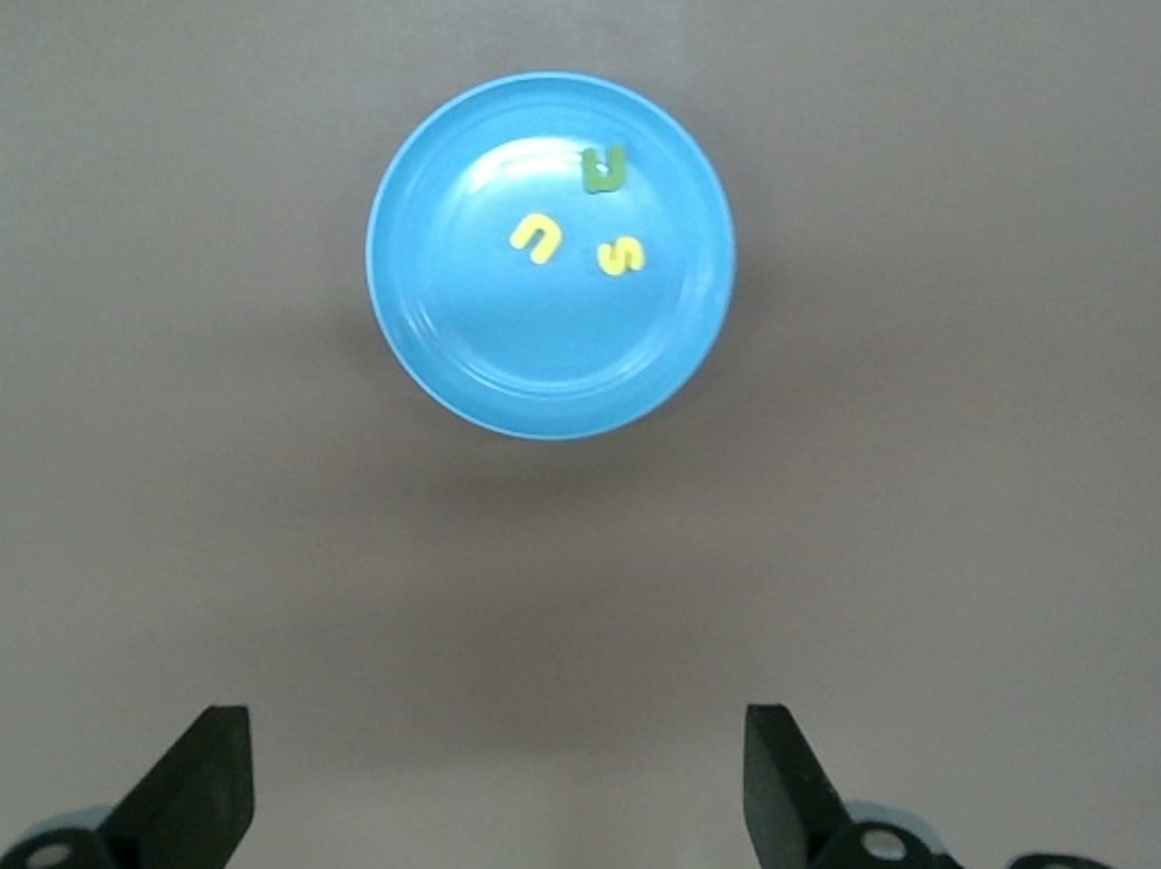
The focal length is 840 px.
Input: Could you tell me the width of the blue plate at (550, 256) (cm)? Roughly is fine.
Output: Looks like 20 centimetres.
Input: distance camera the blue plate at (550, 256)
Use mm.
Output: Somewhere near 466 millimetres.
